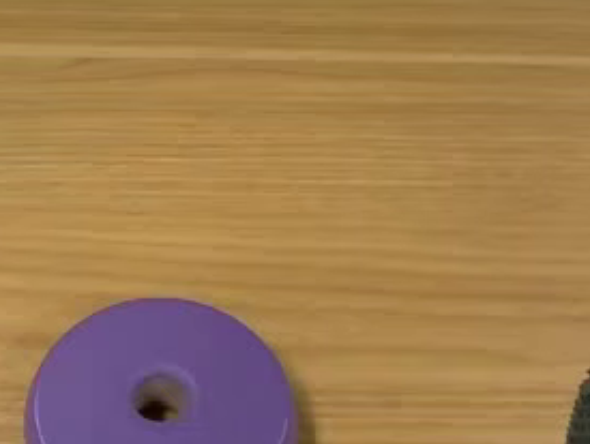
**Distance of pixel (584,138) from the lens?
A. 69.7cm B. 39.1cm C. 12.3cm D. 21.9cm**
B

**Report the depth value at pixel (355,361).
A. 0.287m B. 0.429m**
A

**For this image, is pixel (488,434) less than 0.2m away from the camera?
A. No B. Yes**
A

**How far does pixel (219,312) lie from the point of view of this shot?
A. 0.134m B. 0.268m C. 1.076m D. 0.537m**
B

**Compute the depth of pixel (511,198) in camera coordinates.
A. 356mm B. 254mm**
A

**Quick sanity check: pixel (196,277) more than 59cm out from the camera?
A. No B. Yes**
A

